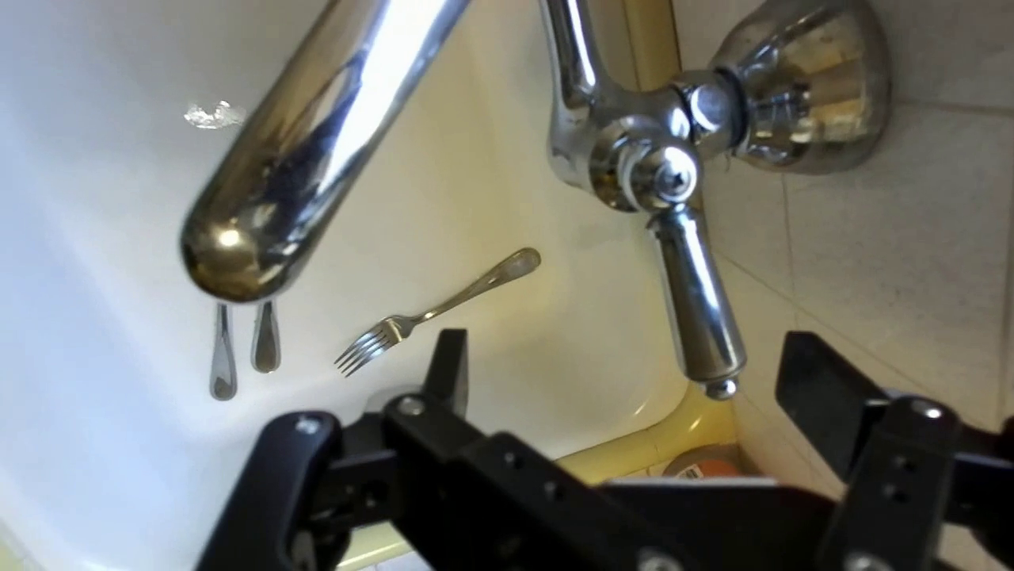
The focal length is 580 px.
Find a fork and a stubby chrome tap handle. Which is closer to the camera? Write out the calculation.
Fork: at (475, 289), depth ≈ 55.2 cm
Stubby chrome tap handle: at (700, 305), depth ≈ 16.0 cm
Comparison: 16.0 < 55.2
Closer to the camera: stubby chrome tap handle
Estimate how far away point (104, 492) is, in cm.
45.0
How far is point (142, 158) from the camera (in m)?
0.463
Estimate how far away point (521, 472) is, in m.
0.089
